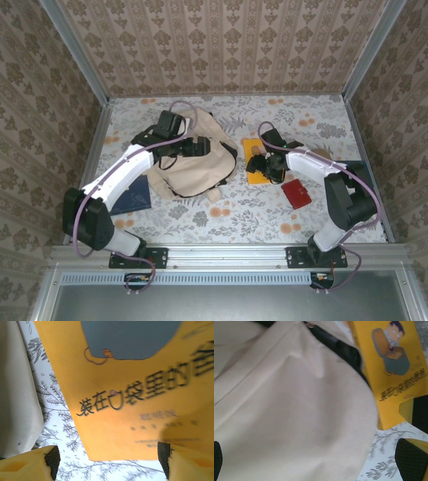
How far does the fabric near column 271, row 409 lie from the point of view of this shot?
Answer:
20.7 cm.
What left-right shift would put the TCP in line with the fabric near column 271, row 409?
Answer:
Left: 4.1 cm.
